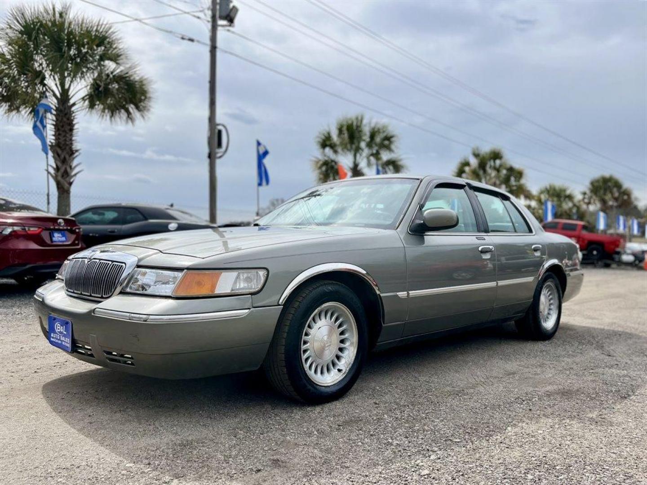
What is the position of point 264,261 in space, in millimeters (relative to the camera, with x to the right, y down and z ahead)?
(-322, 102, 3043)

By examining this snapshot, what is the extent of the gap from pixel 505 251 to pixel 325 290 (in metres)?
2.20

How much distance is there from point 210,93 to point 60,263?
31.3ft

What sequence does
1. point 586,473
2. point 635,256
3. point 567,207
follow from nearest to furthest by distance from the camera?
point 586,473 < point 635,256 < point 567,207

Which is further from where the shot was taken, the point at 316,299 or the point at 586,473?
the point at 316,299

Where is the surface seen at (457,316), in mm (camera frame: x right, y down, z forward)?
(1026, 567, 4254)

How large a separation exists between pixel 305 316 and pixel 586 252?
22406mm

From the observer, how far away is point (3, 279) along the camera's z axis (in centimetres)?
915

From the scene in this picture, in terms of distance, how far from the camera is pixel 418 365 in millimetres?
4312

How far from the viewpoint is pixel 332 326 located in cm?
337

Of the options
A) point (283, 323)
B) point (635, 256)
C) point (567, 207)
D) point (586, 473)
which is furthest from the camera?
point (567, 207)

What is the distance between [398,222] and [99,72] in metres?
12.4

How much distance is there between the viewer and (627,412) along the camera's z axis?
11.1ft

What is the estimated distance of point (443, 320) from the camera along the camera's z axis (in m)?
4.12

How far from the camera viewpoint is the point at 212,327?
283 cm

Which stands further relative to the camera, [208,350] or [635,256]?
[635,256]

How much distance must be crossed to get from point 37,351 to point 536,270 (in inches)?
175

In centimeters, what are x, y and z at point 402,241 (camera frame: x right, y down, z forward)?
(54, -1, 379)

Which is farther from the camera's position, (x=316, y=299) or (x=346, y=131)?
(x=346, y=131)

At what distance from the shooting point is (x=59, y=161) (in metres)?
13.8

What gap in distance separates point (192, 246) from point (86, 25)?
1270 cm

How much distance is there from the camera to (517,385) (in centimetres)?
387

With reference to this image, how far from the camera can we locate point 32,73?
1306cm
